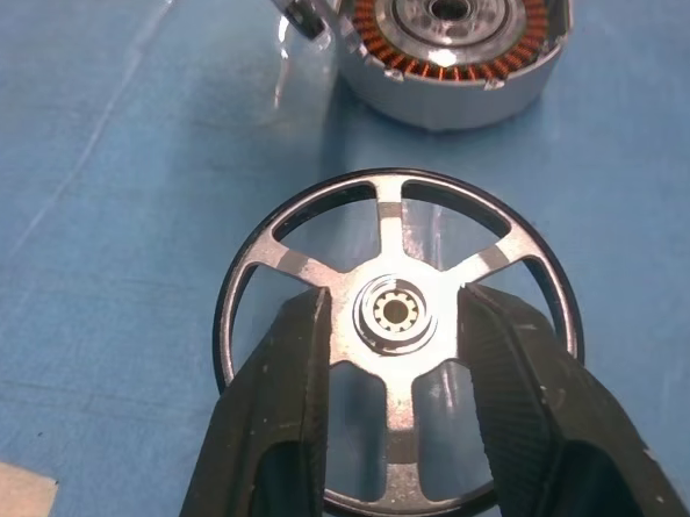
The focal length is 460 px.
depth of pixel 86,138 18.2 cm or so.
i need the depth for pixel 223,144 About 17.7 cm.
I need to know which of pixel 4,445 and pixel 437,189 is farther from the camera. The farther one is pixel 4,445.
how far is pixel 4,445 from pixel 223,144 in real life It's about 12.3 cm.
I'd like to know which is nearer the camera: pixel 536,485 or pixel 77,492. The closer one is pixel 536,485.
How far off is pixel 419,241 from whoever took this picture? It's about 15.7 cm away.
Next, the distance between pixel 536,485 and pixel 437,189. Close to 6.4 cm.
